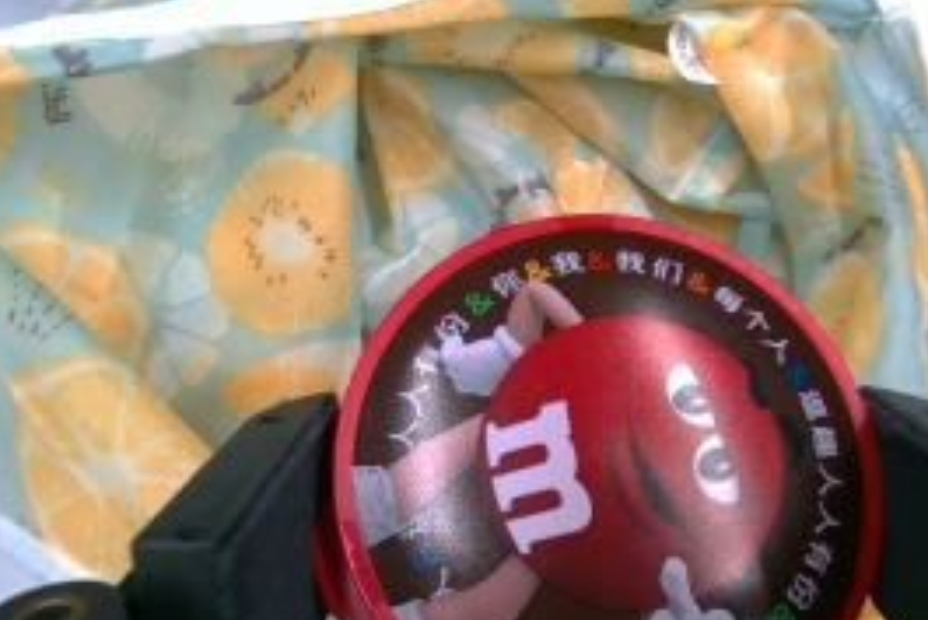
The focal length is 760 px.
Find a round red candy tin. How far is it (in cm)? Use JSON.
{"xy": [607, 499], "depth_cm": 8.8}
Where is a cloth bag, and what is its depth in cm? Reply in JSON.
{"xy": [194, 162], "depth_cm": 20.0}
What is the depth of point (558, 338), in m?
0.09
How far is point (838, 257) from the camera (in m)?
0.22
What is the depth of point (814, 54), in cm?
20.9
